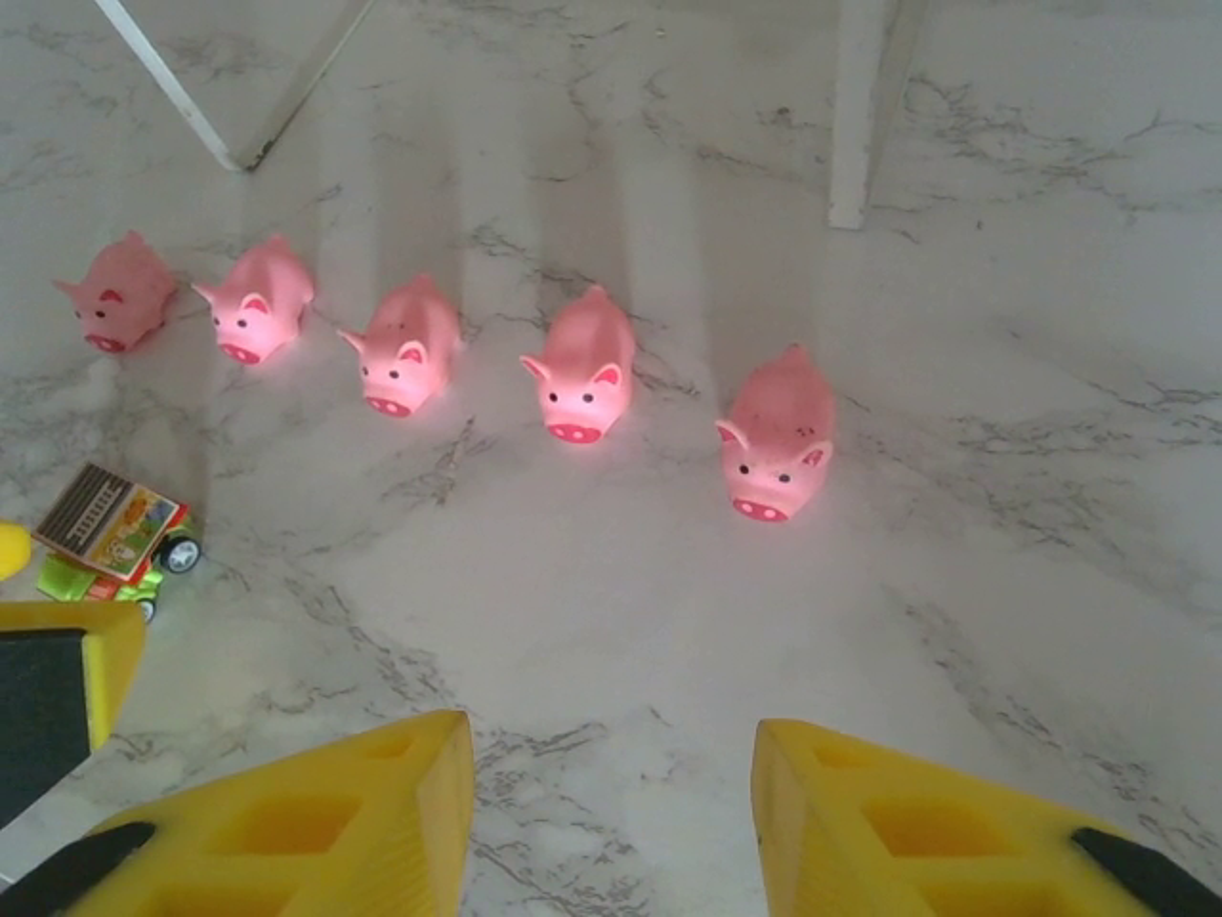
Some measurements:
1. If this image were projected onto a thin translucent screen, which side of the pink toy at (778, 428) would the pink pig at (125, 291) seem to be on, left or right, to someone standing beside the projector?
left
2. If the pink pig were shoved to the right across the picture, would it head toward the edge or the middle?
the middle
